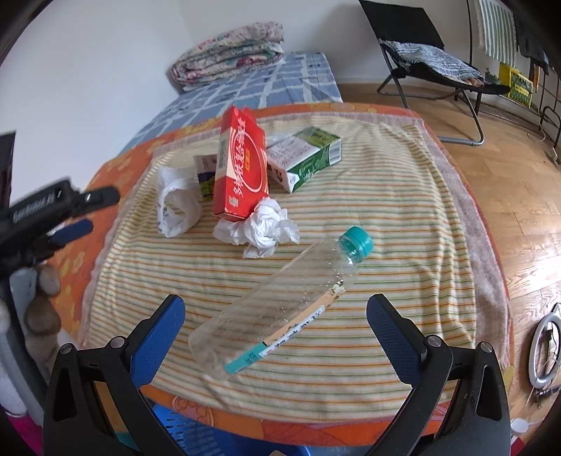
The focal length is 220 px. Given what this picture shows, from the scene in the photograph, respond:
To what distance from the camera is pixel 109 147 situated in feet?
2.414

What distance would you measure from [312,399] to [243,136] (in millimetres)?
282

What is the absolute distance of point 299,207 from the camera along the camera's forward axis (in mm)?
270

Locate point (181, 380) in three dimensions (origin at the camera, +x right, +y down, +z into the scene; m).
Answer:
(-0.103, 0.159, 0.177)

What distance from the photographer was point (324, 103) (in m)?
0.483

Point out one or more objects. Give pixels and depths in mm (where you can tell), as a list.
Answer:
- crumpled tissue (261,230): 217 mm
- striped towel (403,218): 231 mm
- clear plastic bottle (280,301)
- green carton (305,158): 260 mm
- red box (242,164): 225 mm

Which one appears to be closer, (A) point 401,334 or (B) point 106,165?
(A) point 401,334

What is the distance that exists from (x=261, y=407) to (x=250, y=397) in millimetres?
14

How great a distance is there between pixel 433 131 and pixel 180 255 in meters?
1.237

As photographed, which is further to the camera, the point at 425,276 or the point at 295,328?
the point at 425,276

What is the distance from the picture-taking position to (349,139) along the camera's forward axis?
0.330m

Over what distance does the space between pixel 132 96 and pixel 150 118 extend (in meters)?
0.189

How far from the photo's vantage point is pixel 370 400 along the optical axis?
0.450ft

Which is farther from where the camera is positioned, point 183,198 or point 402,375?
point 183,198

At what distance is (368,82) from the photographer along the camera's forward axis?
4.287 ft

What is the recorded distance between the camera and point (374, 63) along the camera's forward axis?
115.0cm

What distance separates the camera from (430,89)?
1125 mm

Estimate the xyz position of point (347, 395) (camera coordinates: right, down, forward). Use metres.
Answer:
(0.064, 0.145, 0.145)
